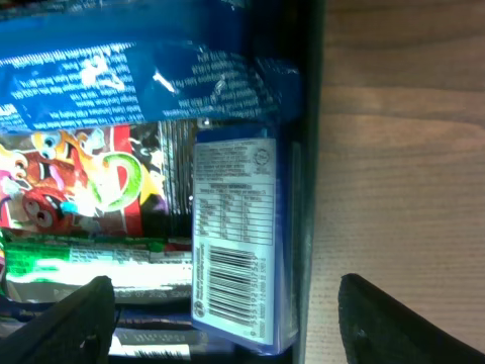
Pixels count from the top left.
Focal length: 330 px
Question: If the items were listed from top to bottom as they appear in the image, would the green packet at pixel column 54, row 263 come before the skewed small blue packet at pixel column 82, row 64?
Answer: no

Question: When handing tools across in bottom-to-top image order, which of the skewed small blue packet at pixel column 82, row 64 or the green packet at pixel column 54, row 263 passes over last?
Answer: the skewed small blue packet

